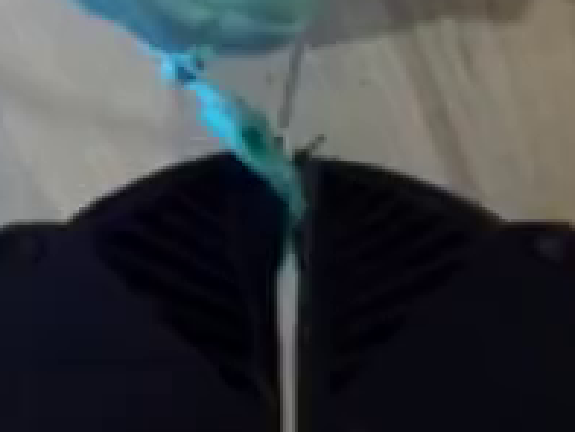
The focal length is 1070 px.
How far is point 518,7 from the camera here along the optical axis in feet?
0.71

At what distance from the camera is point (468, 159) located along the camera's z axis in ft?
0.79

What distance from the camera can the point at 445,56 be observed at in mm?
226

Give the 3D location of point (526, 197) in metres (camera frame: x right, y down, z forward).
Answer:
(0.054, -0.005, 0.245)

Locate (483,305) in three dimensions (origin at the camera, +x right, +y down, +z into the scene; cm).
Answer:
(2.5, 1.1, 14.2)

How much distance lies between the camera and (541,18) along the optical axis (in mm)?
218

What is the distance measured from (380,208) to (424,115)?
0.07 meters

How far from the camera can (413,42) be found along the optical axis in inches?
8.86

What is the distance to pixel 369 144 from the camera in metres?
0.24

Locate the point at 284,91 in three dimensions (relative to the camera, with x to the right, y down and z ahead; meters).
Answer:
(-0.001, -0.028, 0.236)

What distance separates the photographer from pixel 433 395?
12.7 cm

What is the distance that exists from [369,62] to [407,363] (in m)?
0.11

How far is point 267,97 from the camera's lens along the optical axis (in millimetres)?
238

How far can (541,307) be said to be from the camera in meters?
0.14

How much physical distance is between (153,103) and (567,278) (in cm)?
12.3
